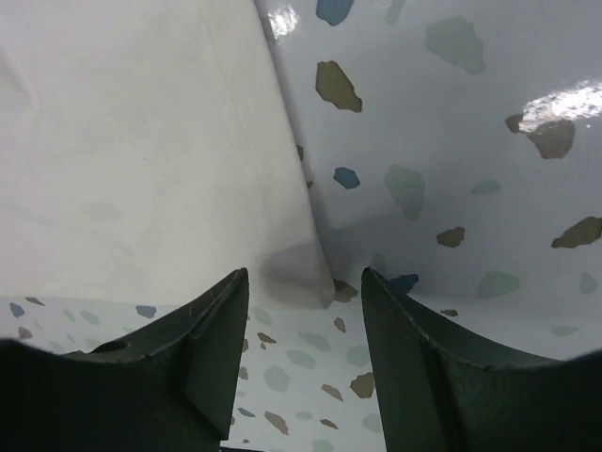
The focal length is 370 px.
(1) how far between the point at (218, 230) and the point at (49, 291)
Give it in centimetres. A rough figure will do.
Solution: 16
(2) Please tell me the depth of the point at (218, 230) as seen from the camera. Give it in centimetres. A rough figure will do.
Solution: 17
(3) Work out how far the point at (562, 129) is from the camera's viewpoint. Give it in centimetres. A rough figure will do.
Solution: 10
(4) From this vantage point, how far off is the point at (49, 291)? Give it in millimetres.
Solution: 242
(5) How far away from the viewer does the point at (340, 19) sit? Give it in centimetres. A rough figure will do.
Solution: 11
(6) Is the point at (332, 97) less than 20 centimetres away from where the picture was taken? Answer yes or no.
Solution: yes
